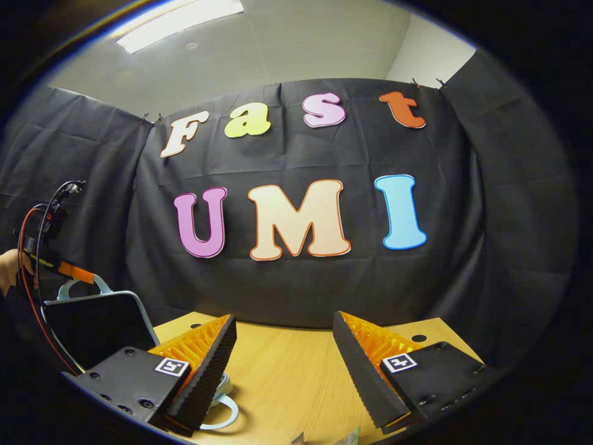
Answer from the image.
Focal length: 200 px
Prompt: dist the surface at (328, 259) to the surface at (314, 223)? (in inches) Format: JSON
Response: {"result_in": 6.0}

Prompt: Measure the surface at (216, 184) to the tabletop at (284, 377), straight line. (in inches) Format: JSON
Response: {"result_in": 32.4}

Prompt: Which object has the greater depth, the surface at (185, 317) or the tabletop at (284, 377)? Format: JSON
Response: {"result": "surface at (185, 317)"}

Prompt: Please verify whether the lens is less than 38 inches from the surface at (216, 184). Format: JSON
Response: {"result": true}

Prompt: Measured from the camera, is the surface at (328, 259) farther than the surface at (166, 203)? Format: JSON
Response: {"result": false}

